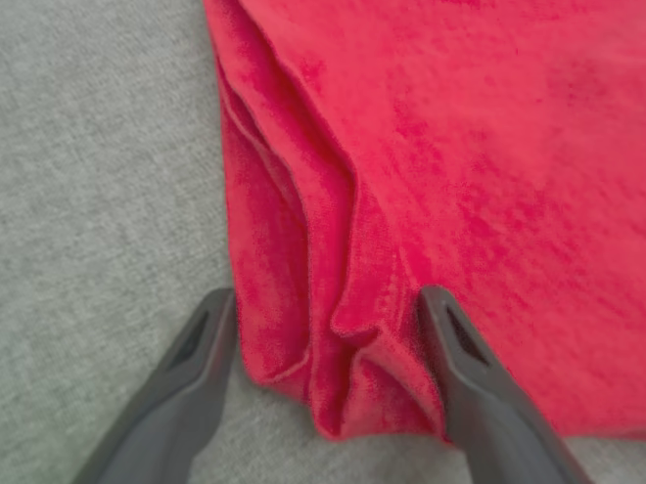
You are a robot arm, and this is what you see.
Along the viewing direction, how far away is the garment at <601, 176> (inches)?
5 in
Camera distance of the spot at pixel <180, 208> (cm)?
11 cm
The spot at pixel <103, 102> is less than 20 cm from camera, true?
Yep
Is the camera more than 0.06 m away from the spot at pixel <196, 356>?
Yep
